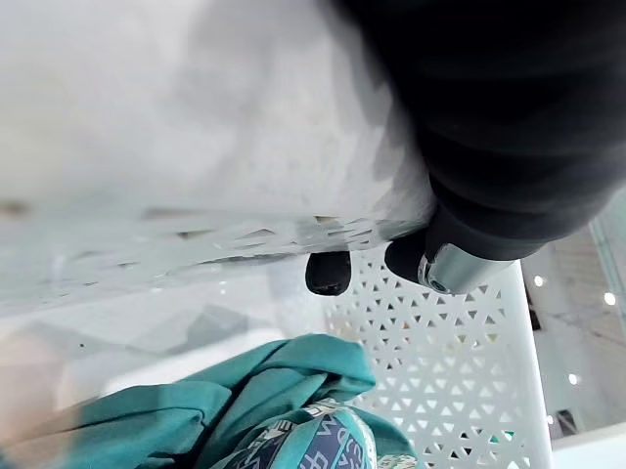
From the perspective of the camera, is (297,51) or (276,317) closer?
(297,51)

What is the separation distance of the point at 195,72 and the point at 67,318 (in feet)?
0.456

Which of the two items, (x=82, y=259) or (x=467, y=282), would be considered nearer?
(x=82, y=259)

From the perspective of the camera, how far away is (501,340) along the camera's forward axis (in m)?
0.168

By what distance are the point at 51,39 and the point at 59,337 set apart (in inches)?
5.45

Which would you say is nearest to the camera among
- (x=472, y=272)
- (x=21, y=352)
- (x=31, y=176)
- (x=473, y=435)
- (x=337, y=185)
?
(x=31, y=176)

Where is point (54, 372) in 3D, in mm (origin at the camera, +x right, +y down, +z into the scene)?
(-108, 52, 120)

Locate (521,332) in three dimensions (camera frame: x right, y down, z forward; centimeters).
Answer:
(11.1, 4.9, 16.3)

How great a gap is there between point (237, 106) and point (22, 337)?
0.453 feet

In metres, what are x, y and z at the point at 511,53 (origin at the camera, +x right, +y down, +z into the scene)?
(0.025, -0.025, 0.039)

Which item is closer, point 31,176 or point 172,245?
point 31,176

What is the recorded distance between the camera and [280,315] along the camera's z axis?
0.712 ft

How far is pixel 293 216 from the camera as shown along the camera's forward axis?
0.212ft

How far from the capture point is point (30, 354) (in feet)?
0.376

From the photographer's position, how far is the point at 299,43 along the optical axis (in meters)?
0.041

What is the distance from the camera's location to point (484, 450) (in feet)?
0.565

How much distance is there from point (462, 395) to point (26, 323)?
0.221 meters

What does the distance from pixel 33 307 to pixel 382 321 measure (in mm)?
187

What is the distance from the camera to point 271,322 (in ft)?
0.695

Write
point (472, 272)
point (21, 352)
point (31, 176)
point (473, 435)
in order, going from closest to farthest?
point (31, 176) → point (472, 272) → point (21, 352) → point (473, 435)

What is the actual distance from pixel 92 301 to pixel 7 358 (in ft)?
0.107

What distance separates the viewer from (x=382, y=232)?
3.80 inches

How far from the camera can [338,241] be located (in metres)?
0.106
